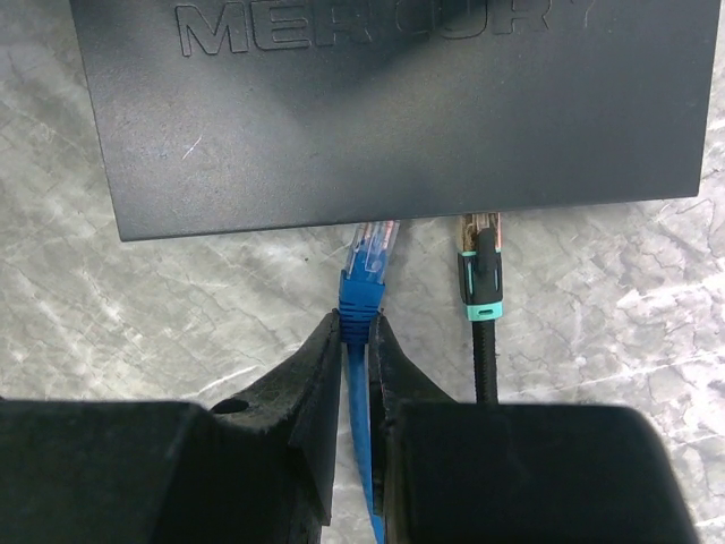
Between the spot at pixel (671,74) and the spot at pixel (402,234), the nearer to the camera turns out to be the spot at pixel (671,74).
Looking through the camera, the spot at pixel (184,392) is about 6.2 in away.
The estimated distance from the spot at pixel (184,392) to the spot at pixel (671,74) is 7.0 in.
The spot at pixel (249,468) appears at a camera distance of 1.7 in.
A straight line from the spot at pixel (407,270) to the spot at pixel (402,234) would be 0.5 in long.
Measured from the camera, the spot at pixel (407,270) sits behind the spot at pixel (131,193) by 1.3 in.
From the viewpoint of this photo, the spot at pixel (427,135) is 4.5 in away.
